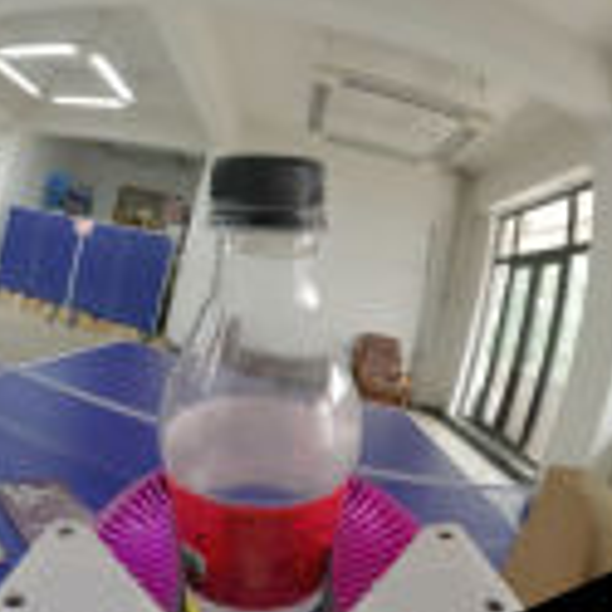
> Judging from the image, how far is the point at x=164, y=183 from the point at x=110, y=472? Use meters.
8.074 meters
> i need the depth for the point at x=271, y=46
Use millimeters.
3776 millimeters
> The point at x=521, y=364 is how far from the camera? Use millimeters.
4438 millimeters
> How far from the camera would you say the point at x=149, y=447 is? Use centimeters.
89.9 centimeters
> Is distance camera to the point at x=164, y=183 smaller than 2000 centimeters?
yes
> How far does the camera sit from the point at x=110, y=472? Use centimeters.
72.8 centimeters
